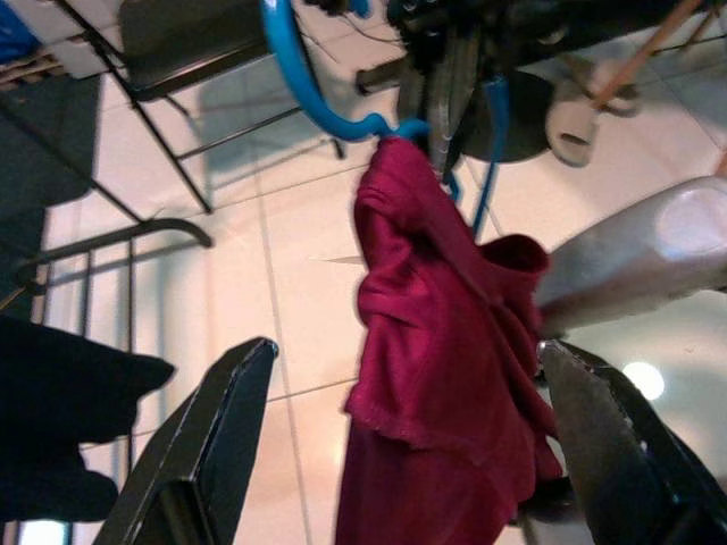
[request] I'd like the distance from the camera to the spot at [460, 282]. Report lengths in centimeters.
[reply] about 16.0 cm
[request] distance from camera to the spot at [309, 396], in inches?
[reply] about 37.6 in
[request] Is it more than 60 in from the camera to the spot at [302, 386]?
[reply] no
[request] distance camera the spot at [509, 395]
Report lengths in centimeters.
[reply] about 19.3 cm
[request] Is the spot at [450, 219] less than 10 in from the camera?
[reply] yes
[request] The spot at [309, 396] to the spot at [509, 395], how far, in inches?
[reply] about 31.9 in
